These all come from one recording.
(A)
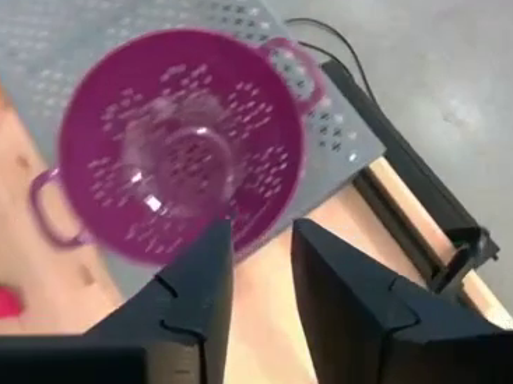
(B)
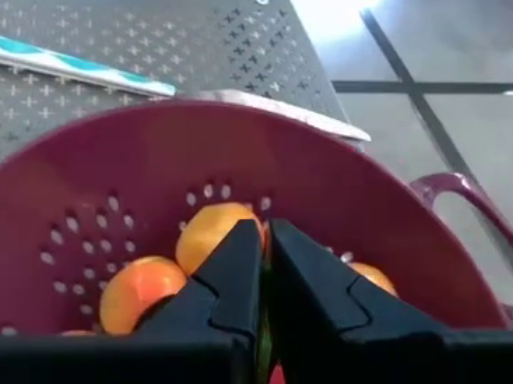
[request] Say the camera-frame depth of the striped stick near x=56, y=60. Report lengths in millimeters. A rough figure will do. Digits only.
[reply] 227
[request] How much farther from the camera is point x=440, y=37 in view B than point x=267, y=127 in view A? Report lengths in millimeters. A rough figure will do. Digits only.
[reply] 1947
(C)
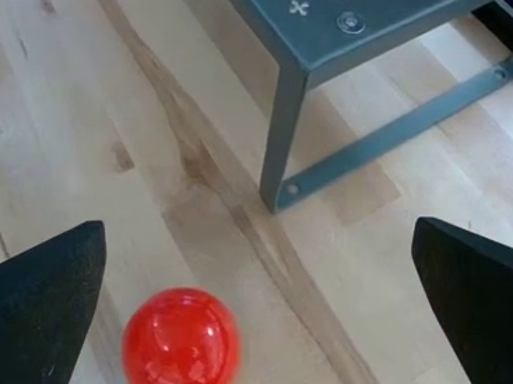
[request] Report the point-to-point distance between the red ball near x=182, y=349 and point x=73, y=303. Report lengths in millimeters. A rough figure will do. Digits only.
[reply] 118
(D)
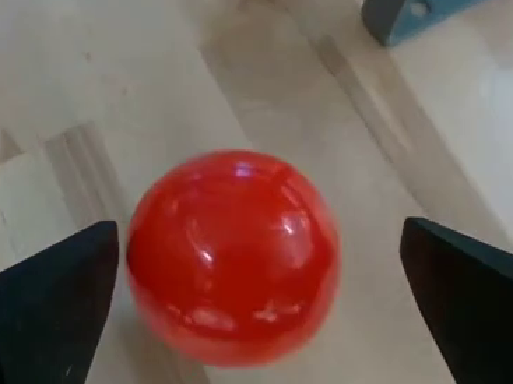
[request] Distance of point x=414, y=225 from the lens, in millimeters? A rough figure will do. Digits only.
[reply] 106
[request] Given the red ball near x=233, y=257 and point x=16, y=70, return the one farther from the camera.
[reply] point x=16, y=70
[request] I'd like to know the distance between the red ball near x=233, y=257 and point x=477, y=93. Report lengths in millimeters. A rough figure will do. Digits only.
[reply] 107
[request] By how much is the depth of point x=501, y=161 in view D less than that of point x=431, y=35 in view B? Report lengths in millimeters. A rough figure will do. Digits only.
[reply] 2099
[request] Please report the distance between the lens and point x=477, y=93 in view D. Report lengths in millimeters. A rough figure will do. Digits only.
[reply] 155
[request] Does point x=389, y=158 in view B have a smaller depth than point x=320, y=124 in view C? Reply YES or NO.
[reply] NO
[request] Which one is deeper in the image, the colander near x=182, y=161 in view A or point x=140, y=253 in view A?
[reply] colander near x=182, y=161 in view A
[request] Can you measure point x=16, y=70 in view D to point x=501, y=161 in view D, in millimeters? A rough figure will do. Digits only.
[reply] 168
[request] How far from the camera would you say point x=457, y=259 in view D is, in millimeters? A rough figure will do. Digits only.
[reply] 89
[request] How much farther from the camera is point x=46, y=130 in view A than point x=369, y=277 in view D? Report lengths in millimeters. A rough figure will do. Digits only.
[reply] 206
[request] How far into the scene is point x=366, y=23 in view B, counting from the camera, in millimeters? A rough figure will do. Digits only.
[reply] 2185
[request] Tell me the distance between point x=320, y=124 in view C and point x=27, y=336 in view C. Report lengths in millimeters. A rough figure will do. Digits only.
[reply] 246
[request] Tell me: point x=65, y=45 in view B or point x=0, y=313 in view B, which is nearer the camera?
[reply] point x=0, y=313 in view B
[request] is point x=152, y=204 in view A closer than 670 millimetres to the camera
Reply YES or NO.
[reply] YES
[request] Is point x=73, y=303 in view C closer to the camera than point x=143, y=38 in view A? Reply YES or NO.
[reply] YES
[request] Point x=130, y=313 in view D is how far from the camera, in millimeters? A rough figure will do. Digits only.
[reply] 137
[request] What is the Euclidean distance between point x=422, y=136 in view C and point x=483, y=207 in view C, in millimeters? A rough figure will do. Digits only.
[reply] 56
